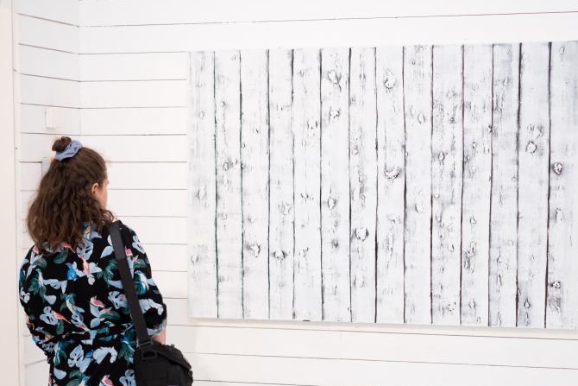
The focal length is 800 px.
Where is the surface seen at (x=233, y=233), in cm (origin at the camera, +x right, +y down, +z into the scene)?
(-21, 15, 300)

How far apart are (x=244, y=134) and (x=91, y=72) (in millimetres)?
658

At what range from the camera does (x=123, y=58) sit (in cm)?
313

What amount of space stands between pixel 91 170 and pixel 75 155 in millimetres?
63

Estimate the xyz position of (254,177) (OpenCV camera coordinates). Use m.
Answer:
(-0.12, -0.06, 2.98)

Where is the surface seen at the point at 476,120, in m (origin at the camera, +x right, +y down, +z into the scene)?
(0.65, -0.25, 2.78)

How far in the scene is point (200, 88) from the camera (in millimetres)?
3026

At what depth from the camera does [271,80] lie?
296 centimetres

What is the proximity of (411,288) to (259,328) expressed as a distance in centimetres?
59

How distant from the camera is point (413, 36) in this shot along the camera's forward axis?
9.35 feet

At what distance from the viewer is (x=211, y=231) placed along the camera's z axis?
3.02m

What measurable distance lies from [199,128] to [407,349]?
112 cm

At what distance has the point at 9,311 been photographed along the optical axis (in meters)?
2.81

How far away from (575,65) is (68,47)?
1844 mm

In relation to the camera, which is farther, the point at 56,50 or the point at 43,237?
the point at 56,50

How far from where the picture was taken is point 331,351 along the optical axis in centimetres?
293

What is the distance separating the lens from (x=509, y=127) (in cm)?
275

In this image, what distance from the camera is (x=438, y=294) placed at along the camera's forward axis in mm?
2812

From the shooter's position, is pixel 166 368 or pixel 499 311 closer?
pixel 166 368

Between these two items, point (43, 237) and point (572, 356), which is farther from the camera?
point (572, 356)

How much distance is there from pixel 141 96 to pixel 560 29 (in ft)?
5.08
